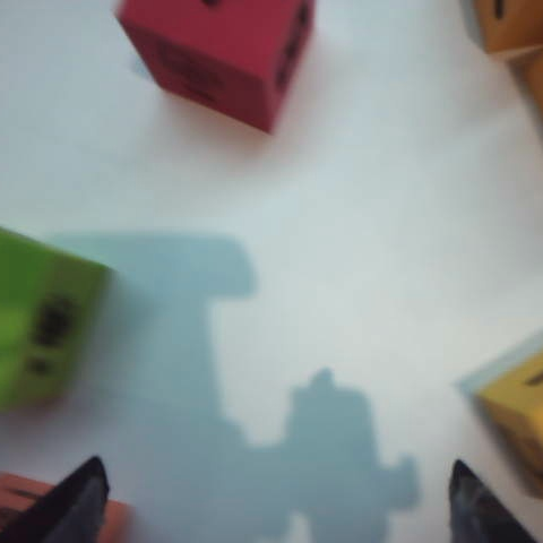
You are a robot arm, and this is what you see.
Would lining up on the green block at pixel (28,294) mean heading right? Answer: nope
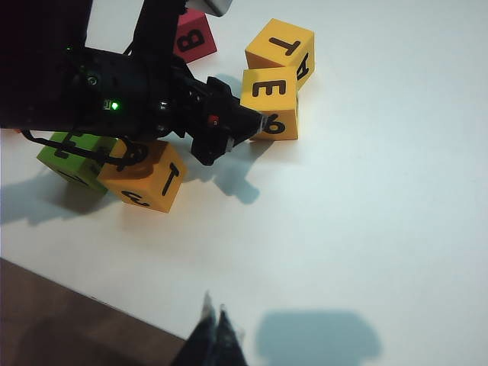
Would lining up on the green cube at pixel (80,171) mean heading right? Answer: nope
